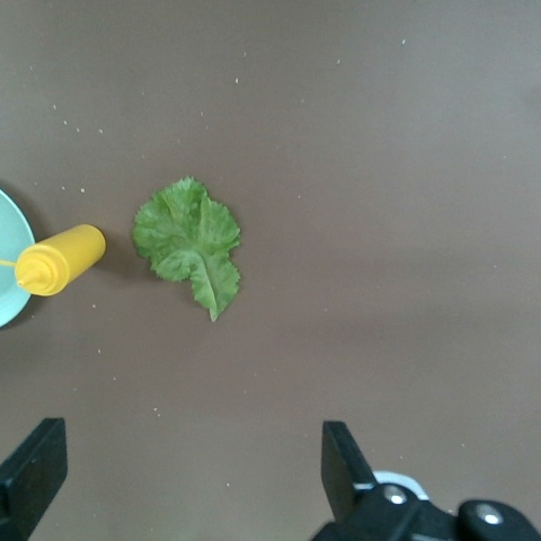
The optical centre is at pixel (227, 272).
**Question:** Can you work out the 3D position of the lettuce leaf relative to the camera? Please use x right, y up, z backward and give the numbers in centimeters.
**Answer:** (-4.9, 4.8, -51.3)

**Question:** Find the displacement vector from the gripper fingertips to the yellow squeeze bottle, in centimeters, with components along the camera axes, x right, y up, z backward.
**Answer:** (-14.2, 6.9, -21.7)

